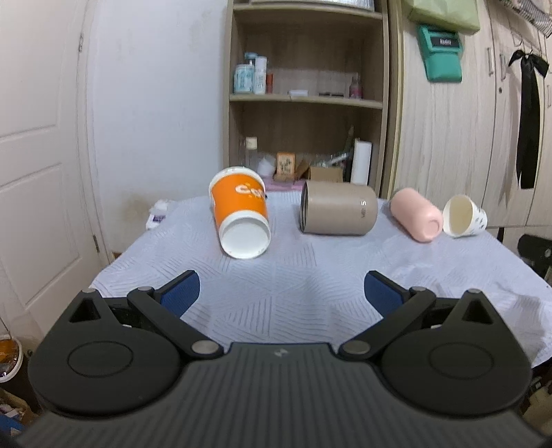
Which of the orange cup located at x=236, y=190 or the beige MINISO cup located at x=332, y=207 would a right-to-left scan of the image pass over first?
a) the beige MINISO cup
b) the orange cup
a
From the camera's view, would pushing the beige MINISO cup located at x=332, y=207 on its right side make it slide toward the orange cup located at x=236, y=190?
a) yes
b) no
a
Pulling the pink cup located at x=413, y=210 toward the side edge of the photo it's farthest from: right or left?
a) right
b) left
b
